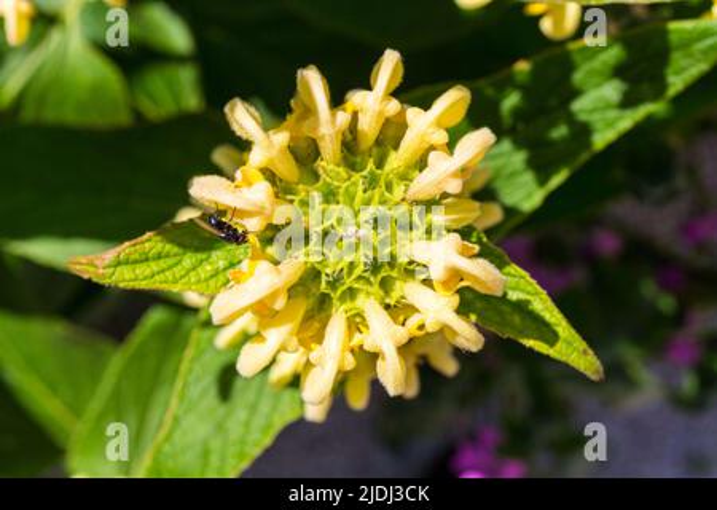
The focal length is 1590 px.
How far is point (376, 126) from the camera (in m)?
0.31
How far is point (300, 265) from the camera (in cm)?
30.5
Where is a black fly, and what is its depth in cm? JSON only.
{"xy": [227, 230], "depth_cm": 30.9}
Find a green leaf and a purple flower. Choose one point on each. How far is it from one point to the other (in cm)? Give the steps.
Green leaf: at (179, 407), depth ≈ 34.7 cm
Purple flower: at (485, 458), depth ≈ 48.2 cm
Gap in the image plane ≈ 8.3 cm
Depth gap = 48.2 - 34.7 = 13.5 cm
Total distance = sqrt(gap in the image plane^2 + depth gap^2) = sqrt(8.3^2 + 13.5^2) = 15.8 cm
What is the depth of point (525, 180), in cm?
34.2
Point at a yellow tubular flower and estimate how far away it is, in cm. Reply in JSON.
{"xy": [340, 282], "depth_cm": 31.0}
